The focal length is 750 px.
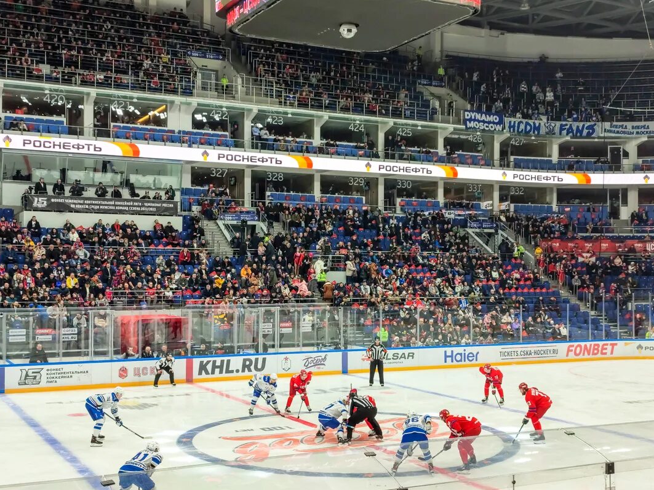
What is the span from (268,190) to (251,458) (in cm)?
2979

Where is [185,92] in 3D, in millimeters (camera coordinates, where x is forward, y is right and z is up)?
(34778, -6543, 7053)

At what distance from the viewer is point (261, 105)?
36082 millimetres

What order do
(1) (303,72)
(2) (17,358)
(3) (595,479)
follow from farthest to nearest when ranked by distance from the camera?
1. (1) (303,72)
2. (2) (17,358)
3. (3) (595,479)

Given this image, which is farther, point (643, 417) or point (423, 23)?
point (643, 417)

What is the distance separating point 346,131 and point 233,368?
71.0ft

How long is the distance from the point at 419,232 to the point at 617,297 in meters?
9.77

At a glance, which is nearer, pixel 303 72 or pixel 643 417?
pixel 643 417

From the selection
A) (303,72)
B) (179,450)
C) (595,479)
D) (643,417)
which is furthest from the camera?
(303,72)

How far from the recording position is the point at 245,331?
74.1 feet

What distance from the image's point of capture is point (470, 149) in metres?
45.2

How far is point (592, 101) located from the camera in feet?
152

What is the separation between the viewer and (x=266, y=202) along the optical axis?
35.6 meters

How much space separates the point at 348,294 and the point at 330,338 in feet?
14.3

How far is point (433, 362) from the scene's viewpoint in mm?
25355

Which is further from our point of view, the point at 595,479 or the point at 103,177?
the point at 103,177

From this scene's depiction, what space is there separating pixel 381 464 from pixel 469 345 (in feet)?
61.1

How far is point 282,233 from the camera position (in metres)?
32.3

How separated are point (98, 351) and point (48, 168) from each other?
13.6 m

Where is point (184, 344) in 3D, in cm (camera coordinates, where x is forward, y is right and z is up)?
(2190, -416, -290)

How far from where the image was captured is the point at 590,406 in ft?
58.5

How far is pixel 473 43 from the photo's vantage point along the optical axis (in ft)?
155

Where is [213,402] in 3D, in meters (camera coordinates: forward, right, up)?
(18.10, -2.72, -3.79)
